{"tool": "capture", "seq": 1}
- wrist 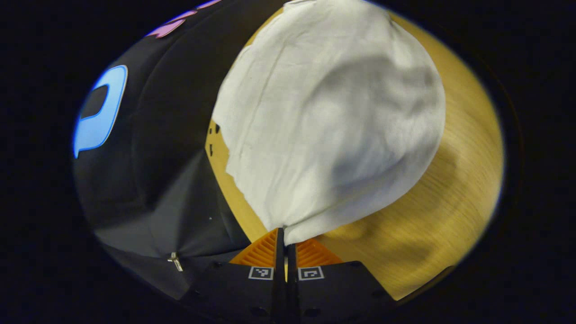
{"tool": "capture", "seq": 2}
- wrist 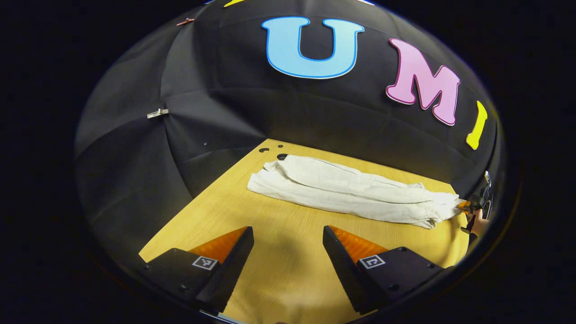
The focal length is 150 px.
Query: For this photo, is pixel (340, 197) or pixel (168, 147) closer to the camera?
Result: pixel (340, 197)
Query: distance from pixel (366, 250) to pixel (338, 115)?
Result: approximately 0.488 m
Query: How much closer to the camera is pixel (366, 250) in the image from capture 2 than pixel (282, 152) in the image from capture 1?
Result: 0.091 m
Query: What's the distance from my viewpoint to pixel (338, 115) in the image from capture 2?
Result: approximately 0.469 m
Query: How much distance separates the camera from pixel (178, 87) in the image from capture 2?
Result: approximately 0.430 m
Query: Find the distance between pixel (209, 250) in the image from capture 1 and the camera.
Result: approximately 0.456 m
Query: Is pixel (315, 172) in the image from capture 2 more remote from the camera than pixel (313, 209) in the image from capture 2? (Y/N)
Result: Y
